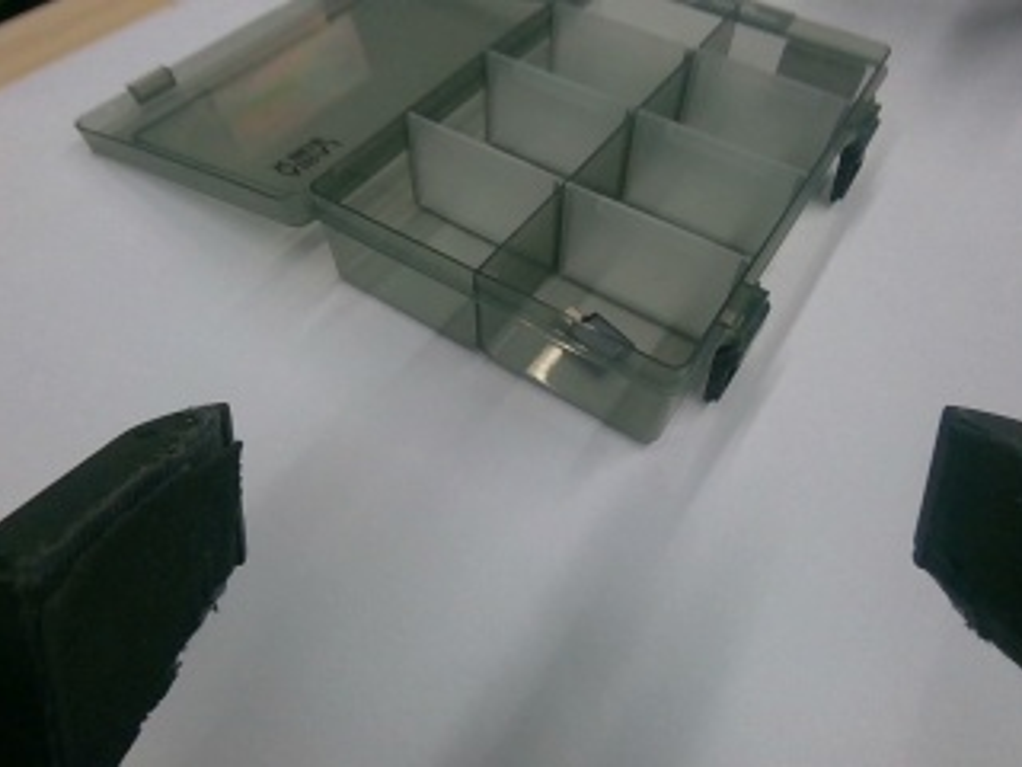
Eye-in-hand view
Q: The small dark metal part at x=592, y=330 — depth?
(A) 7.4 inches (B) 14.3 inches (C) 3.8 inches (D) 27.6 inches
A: (A)
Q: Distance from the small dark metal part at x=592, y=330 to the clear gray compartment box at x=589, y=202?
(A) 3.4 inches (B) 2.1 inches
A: (B)
